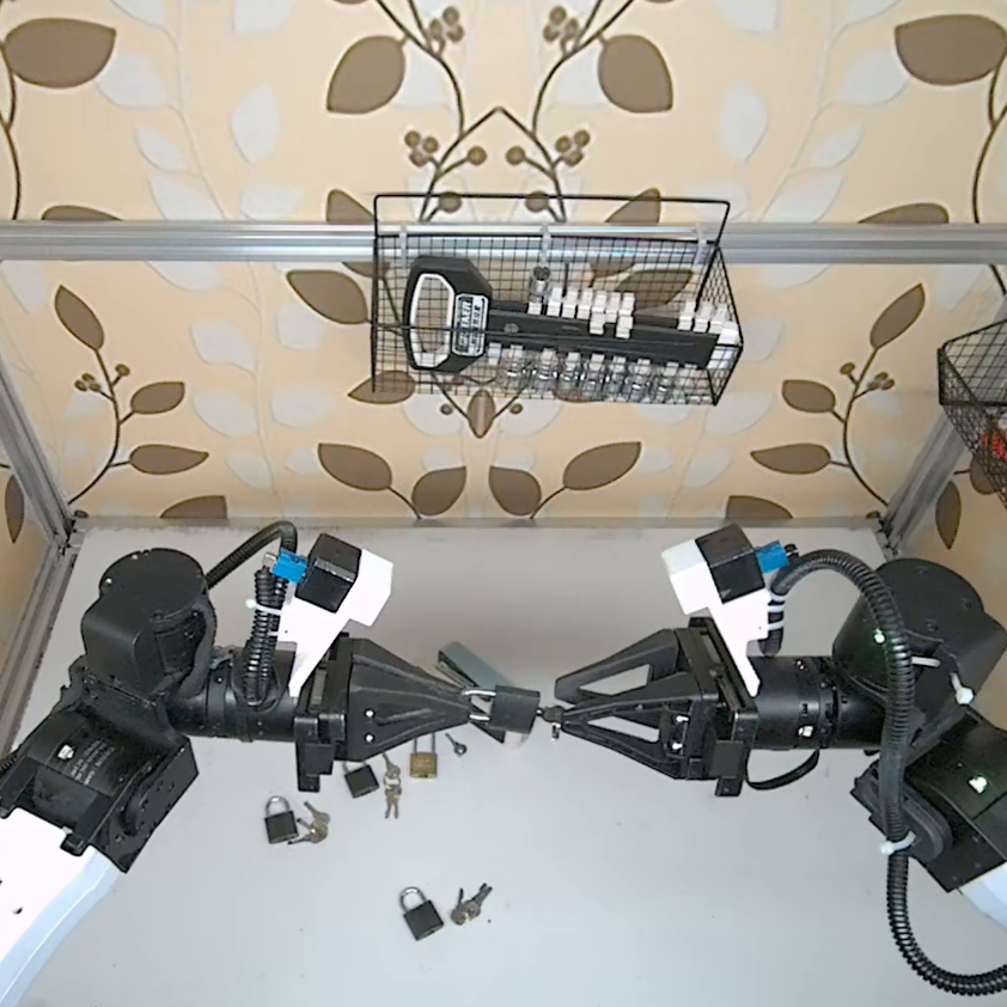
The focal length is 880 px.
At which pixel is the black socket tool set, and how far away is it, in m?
(451, 316), 0.858 m
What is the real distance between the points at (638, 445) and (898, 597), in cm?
74.1
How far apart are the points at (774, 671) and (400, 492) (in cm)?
78.4
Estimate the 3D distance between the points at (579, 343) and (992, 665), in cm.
52.2
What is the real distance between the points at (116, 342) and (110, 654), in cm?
71.0
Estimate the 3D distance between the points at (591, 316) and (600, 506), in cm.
43.7
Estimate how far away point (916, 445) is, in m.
1.163
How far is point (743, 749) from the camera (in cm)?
48.7
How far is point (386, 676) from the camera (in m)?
0.532
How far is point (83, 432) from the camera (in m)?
1.163
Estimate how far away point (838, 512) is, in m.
1.253
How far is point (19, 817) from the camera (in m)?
0.463
